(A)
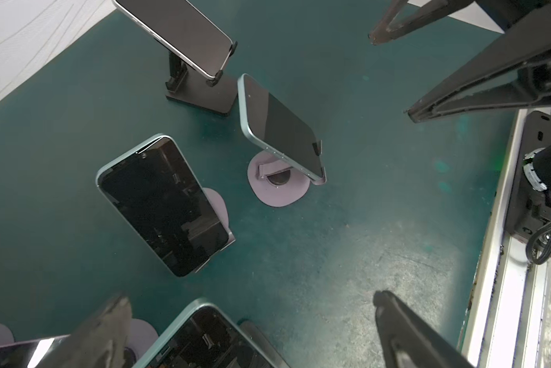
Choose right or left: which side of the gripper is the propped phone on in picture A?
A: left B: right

A: left

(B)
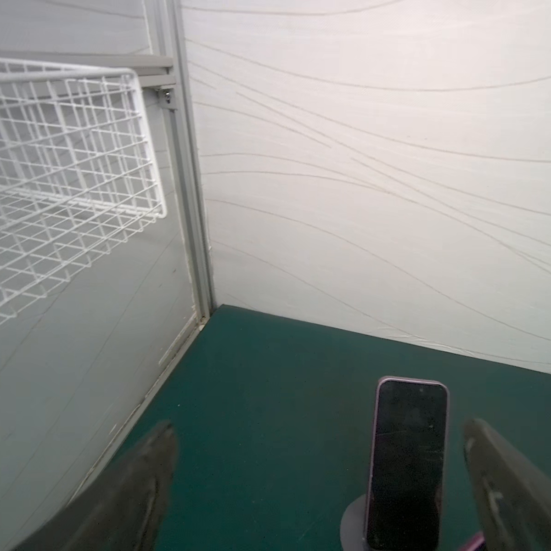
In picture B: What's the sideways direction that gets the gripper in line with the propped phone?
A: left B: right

B: right

